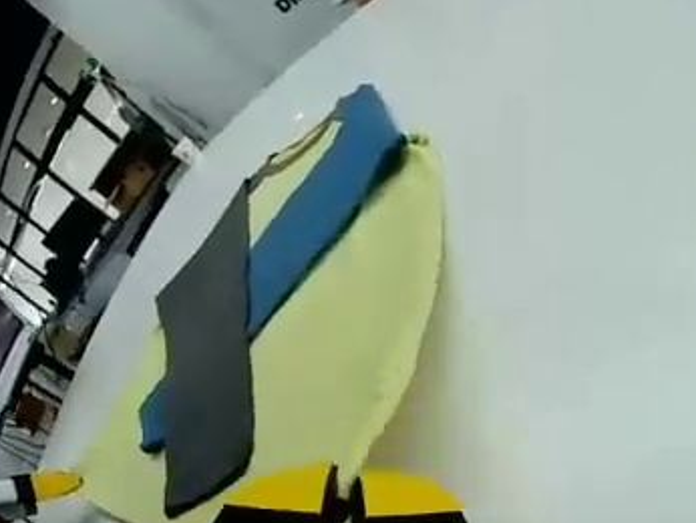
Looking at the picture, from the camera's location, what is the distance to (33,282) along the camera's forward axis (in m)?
4.836

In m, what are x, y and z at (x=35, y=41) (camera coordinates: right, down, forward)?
(-2.780, -2.032, 2.689)

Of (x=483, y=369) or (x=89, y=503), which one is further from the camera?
(x=89, y=503)

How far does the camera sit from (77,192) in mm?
3933

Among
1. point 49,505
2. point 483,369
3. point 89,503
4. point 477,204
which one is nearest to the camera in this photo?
point 483,369

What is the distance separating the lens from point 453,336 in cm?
18.0

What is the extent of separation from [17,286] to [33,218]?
1522mm

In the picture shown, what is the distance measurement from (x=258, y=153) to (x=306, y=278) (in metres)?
0.460

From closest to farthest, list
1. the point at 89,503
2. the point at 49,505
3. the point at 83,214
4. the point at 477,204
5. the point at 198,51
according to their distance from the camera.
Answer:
the point at 477,204, the point at 89,503, the point at 49,505, the point at 198,51, the point at 83,214

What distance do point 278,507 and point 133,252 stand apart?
2518mm

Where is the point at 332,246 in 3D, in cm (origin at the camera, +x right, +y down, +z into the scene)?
(-1.0, -1.0, 28.2)

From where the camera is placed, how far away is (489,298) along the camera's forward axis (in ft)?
0.589

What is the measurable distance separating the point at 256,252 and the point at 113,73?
287.0cm

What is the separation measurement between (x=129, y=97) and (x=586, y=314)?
2917 mm

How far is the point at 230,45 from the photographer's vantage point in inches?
97.61

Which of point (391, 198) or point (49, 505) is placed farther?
point (49, 505)

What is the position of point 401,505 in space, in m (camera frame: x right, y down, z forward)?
(0.013, 0.055, 0.084)

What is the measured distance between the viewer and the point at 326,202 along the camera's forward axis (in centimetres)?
32.6

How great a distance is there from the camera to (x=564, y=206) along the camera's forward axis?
17.8 centimetres

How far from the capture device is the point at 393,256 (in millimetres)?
231

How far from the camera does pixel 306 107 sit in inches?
25.62

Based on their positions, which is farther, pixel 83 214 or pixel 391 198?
pixel 83 214

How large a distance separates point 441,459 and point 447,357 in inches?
1.77
